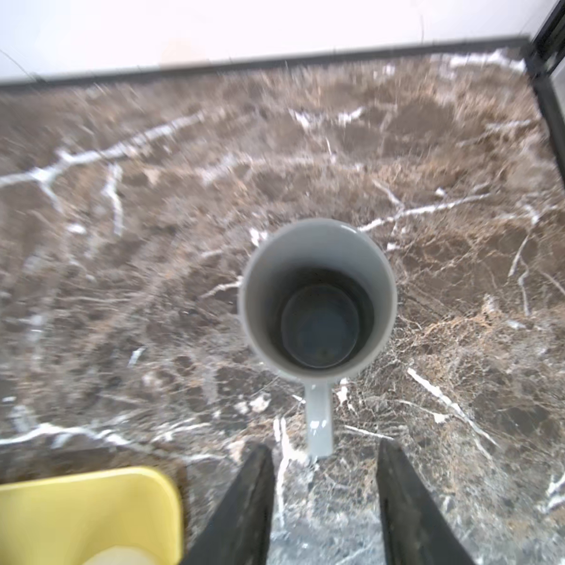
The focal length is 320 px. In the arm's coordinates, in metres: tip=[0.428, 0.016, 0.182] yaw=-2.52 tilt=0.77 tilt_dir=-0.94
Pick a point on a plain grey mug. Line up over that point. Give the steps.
Plain grey mug: at (318, 285)
Going straight down, the gripper lands at: (324, 429)
Error right in the image ≈ -0.004 m
Error up in the image ≈ 0.095 m
Image right, in the arm's axes = (cos(yaw), sin(yaw)) = (cos(-2.52), sin(-2.52)) = (-0.813, -0.582)
Image up, in the arm's axes = (-sin(yaw), cos(yaw)) = (0.582, -0.813)
Move = error right · image right + error up · image up = -0.004 · (-0.813, -0.582) + 0.095 · (0.582, -0.813) = (0.059, -0.075) m
Goal = tip + move = (0.428, 0.016) + (0.059, -0.075) = (0.487, -0.059) m
Distance to move = √(0.059² + (-0.075)²) = 0.095 m
Lined up already (within 0.02 m)? 0.095 ≥ 0.02, so no
